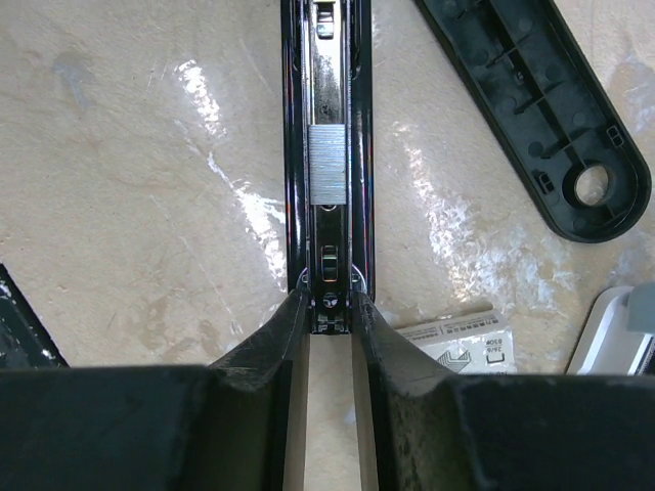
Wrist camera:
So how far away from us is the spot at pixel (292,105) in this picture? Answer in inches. ~5.6 inches
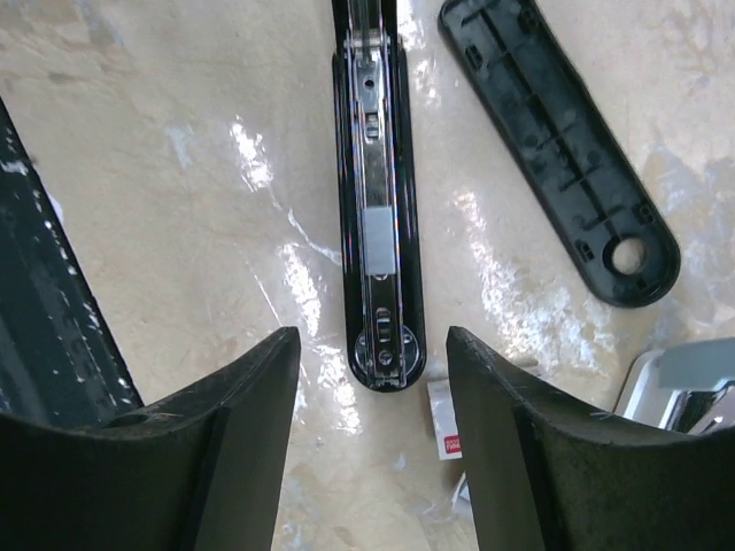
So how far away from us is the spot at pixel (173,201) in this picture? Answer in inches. ~8.2 inches
